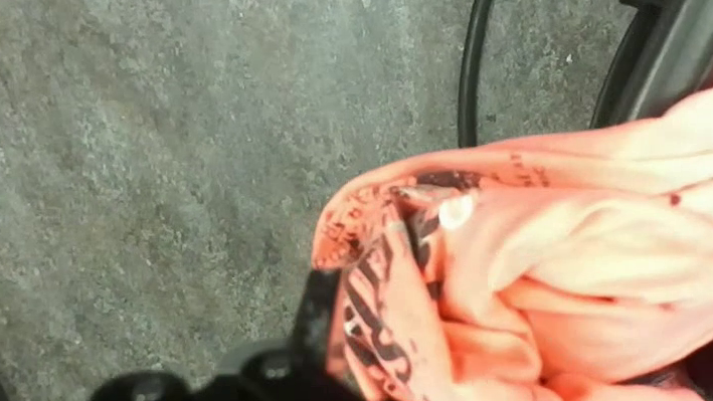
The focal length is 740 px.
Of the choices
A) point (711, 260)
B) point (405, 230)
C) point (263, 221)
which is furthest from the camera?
point (263, 221)

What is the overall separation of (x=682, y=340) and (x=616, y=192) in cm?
5.9

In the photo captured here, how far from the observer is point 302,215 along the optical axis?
138.7 centimetres

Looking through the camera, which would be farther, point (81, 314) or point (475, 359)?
point (81, 314)

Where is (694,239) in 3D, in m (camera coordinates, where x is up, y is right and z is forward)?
(-0.013, 0.111, 0.236)

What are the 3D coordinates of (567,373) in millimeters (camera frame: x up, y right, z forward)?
(-60, 74, 253)

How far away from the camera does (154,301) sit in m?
1.503

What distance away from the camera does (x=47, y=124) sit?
1.396 meters

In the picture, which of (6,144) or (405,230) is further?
(6,144)

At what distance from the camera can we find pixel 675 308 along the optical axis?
0.786 feet

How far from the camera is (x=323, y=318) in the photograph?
13.3cm

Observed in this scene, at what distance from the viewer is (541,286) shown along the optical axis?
242mm

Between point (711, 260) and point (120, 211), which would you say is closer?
point (711, 260)

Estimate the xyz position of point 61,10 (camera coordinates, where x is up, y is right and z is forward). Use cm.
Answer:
(33.1, -51.1, 131.4)

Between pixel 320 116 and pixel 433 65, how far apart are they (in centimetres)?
22.1

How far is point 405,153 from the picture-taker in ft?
4.317

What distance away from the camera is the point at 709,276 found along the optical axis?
0.776ft

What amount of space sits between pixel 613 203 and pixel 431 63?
1041 millimetres

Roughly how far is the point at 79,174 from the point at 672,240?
1344 mm

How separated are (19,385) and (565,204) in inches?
64.84

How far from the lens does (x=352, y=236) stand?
0.307m

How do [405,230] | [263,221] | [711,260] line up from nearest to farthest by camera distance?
[711,260], [405,230], [263,221]

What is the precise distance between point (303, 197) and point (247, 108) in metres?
0.191
